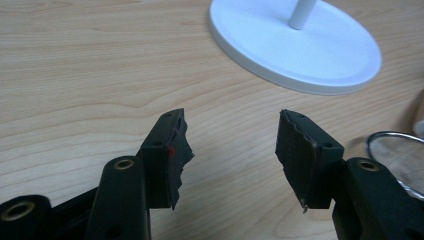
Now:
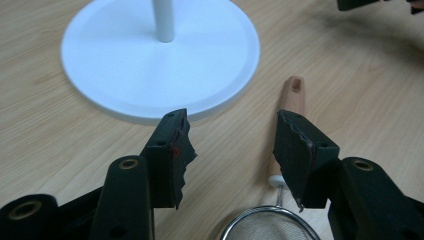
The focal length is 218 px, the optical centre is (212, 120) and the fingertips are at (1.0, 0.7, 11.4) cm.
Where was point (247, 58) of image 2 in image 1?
[367, 65]
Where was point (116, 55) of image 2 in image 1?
[252, 24]
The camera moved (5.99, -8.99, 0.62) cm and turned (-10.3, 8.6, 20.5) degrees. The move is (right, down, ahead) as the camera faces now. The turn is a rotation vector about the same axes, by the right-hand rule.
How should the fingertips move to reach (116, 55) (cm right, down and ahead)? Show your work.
Same point in image 1: (252, 24)
Lens distortion: small
Corrected for the turn = (252, 24) rotated by (10.3, -8.6, -20.5) degrees = (175, -29)
Disparity in y = -29 - 55 = -84 px
Pixels from centre = -29 - 120 = -149 px
Depth = (focal length × move down - pixels from centre × move ahead) / disparity = (218 × (-8.99) - (-149) × 0.62) / (-84) = (-1959.82 - (-92.38)) / (-84) = -1867.44 / (-84) = 22.2 cm
Right of the camera = (x - centre x) × depth / focal length = (116 - 212) × 22.2 / 218 = -9.8 cm
Down from the camera = (y - centre y) × depth / focal length = (55 - 120) × 22.2 / 218 = -6.6 cm
Offset = (right, down, depth) - fingertips = (-9.8, -6.6, 22.2) - (1.0, 0.7, 11.4) = (-10.8, -7.3, 10.8) cm
Is that point where the fingertips would close? no
